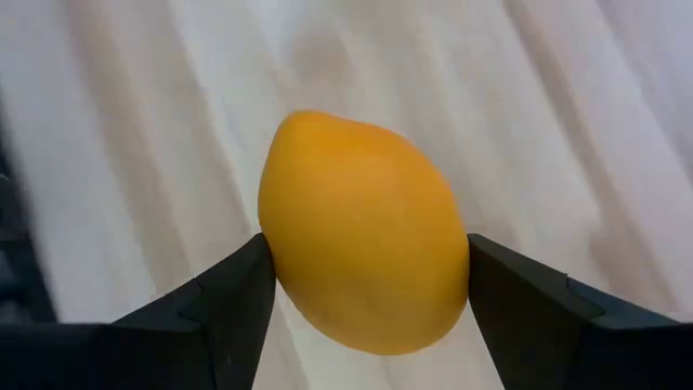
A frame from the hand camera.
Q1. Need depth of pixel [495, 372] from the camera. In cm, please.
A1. approximately 18.1 cm

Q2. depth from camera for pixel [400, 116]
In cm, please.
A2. approximately 19.7 cm

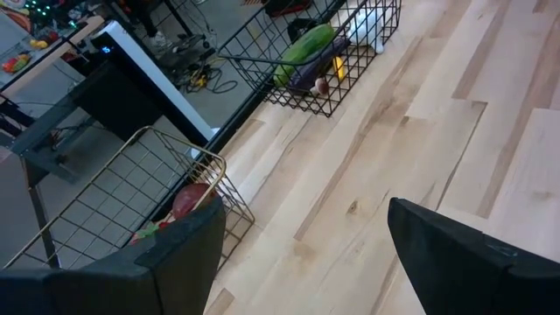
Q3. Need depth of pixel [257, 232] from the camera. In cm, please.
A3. approximately 37.9 cm

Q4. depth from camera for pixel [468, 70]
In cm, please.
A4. approximately 39.3 cm

